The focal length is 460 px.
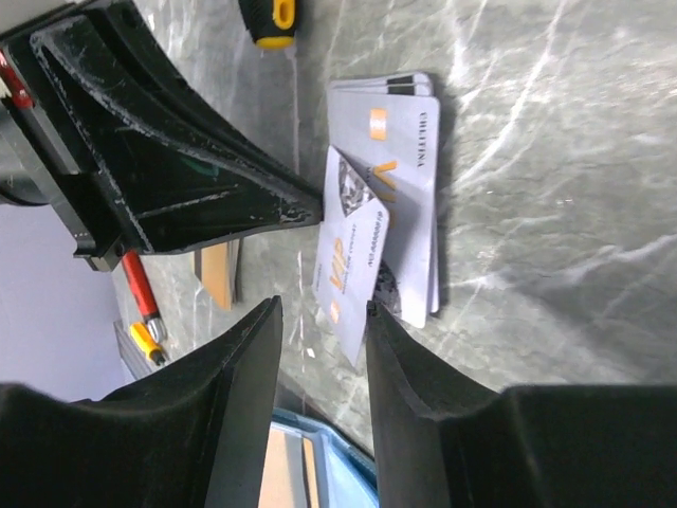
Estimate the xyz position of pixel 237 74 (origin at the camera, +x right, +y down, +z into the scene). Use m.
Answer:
(-0.056, -0.099, 0.251)

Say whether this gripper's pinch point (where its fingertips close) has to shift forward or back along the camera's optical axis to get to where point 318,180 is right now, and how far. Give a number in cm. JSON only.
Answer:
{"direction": "forward", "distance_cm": 6.8}

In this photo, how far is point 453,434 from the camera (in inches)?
1.71

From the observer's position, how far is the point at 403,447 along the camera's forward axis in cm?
5.9

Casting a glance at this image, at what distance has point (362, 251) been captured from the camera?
18.4 centimetres

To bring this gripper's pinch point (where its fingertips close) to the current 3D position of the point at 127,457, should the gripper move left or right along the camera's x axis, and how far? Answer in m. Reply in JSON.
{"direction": "left", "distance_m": 0.017}

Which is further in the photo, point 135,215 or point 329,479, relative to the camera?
point 329,479

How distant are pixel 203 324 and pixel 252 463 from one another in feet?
1.061

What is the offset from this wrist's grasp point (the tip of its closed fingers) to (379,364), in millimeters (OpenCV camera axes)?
(14, 5, -55)

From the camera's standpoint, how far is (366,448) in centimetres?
24.5

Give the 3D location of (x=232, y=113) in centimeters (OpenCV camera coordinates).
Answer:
(-6.2, -8.2, 26.7)

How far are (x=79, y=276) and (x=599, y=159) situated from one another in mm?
742

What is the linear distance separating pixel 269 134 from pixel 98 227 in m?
0.094

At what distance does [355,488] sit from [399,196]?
0.158m

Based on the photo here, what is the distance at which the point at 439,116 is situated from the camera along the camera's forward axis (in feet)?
0.482

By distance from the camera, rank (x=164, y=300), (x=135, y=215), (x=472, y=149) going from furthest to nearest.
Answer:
1. (x=164, y=300)
2. (x=135, y=215)
3. (x=472, y=149)

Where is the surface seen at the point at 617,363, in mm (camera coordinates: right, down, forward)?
(79, 31, 128)

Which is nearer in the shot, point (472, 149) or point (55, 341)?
point (472, 149)

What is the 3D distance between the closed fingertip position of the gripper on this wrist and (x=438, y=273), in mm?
50

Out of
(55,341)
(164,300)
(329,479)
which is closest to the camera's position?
(329,479)

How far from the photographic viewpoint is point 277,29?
185 millimetres

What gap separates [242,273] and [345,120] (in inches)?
6.31

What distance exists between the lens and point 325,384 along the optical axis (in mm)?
262

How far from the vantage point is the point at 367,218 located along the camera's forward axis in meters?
0.174

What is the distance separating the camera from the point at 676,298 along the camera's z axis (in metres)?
0.113

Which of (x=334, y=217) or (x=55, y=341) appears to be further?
(x=55, y=341)

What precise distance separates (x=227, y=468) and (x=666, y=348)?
0.111 m
